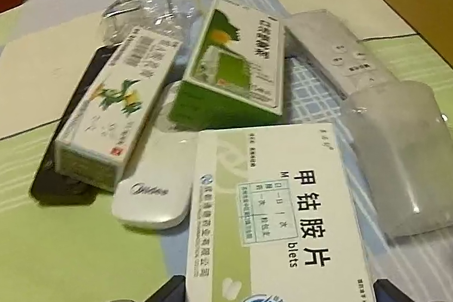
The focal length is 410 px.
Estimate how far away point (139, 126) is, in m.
0.211
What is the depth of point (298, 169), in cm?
17.5
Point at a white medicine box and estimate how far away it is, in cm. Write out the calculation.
Position in the image: (278, 242)
Edges: (186, 265), (361, 237)
Apparent size = √((361 - 186)² + (265 - 237)²) = 177 px
True size ≈ 6.6 cm
Depth = focal length × true size / apparent size = 410 × 6.6 / 177 = 15.3 cm
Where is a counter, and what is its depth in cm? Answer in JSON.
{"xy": [19, 253], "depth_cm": 18.5}
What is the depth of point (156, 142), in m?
0.216
